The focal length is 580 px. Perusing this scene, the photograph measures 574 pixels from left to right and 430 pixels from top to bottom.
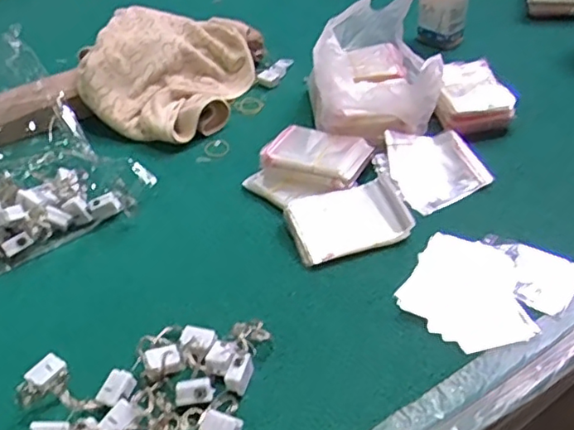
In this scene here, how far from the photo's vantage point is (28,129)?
70.8 cm

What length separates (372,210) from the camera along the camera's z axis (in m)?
0.572

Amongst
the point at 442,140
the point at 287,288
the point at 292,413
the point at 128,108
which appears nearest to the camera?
the point at 292,413

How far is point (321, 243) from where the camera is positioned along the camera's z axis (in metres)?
0.546

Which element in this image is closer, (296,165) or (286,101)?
(296,165)

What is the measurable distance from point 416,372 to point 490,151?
1.000 ft

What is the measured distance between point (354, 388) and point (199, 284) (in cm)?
17.5

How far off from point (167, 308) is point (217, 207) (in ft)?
0.495

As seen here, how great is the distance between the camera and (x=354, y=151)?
2.102 ft

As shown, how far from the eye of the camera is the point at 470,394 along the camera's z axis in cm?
42.5

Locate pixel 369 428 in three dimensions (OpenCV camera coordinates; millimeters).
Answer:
(59, 153, 405)

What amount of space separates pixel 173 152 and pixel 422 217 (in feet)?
1.000

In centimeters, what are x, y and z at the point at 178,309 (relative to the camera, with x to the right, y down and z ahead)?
(-9.4, 8.3, 50.3)

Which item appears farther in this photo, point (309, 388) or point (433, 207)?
point (433, 207)

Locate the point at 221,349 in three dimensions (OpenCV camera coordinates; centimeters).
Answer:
(-5.0, 10.4, 44.4)

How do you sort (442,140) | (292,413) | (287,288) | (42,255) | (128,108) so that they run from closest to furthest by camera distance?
(292,413) < (287,288) < (42,255) < (442,140) < (128,108)

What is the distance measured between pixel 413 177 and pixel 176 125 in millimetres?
292

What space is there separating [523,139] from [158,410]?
50.4 centimetres

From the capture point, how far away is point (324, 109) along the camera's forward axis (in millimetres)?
666

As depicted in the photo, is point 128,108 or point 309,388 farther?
point 128,108

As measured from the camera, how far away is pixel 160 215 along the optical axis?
613mm

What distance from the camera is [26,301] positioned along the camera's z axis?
0.522m

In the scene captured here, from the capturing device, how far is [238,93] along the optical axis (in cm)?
80.4
